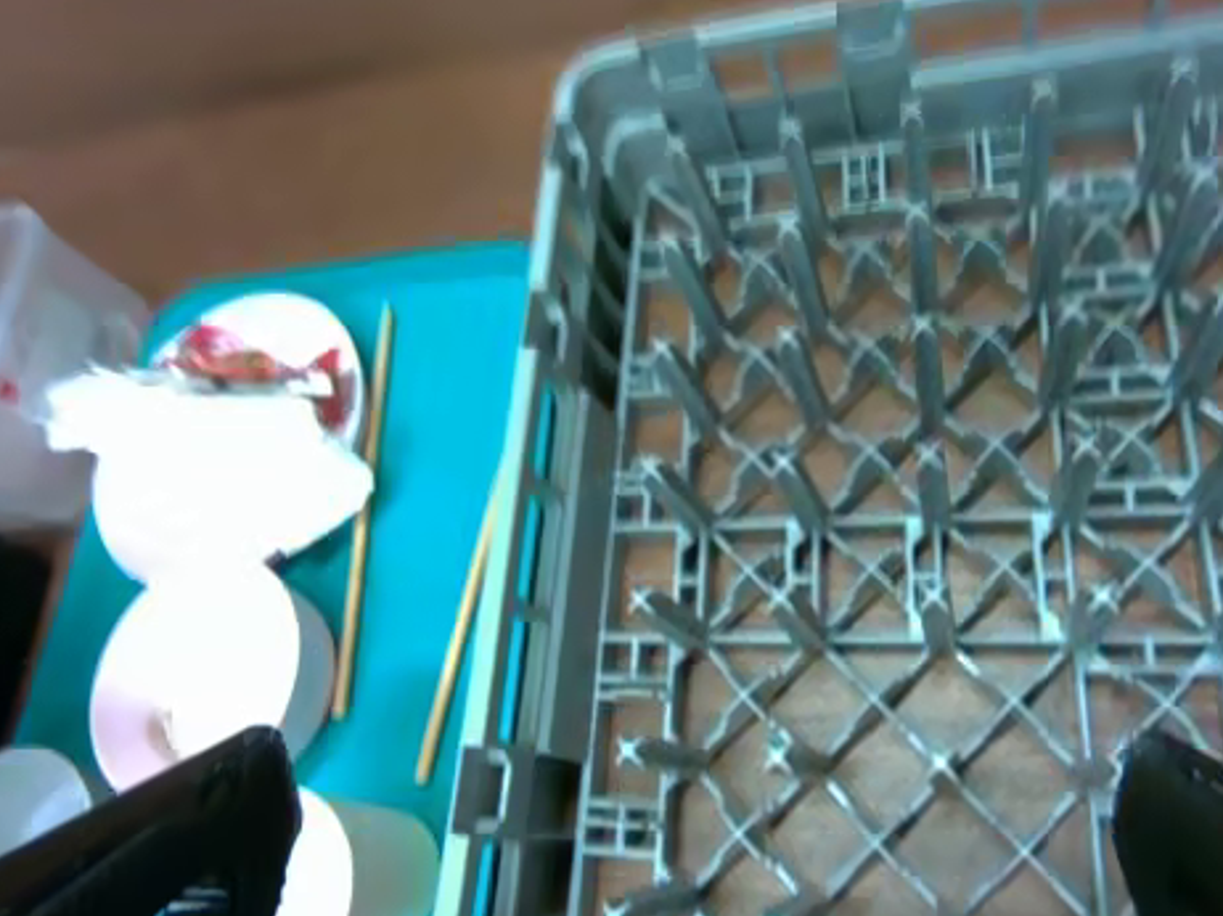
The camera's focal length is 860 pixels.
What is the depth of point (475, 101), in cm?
58.2
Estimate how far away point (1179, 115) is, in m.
0.366
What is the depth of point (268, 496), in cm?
46.0
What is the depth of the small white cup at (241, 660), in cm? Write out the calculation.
True size ≈ 12.1 cm
Edges: (94, 690), (333, 642)
Apparent size = √((333 - 94)² + (690 - 642)²) = 244 px
Distance = focal length · true size / apparent size = 860 · 12.1 / 244 = 42.6 cm
